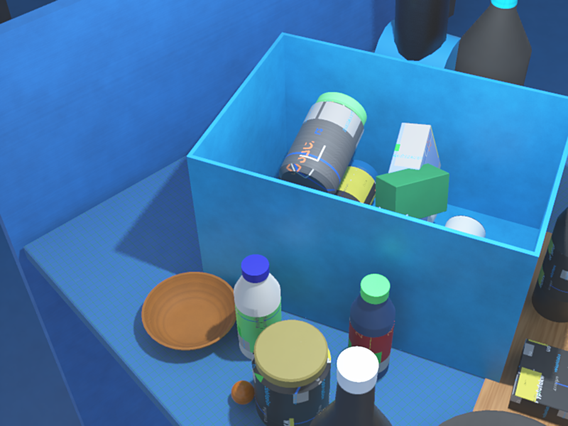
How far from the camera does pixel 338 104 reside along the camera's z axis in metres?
0.975

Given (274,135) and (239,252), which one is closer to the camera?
(239,252)

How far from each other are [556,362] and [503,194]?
253 mm

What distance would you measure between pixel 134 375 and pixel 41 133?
0.328 meters

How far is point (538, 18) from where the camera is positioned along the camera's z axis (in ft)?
9.369

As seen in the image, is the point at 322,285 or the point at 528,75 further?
the point at 528,75

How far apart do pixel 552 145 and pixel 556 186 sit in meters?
0.169

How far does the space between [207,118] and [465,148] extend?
1.297ft

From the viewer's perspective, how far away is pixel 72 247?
1081mm

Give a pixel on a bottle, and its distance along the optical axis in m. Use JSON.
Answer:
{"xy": [255, 302], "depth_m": 0.872}

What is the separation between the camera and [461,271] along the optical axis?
816 millimetres

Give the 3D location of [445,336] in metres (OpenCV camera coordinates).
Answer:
(0.182, 0.139, 0.898)

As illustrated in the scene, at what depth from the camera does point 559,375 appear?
887 mm

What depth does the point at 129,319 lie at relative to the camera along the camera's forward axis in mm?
995

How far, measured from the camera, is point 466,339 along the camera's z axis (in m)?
0.887

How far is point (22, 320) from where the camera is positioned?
1.970 metres

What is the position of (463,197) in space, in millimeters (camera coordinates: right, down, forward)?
(247, -21, 1094)

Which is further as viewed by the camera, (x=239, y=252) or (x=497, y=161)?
(x=497, y=161)

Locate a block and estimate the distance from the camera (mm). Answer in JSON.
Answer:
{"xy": [413, 192], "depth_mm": 889}
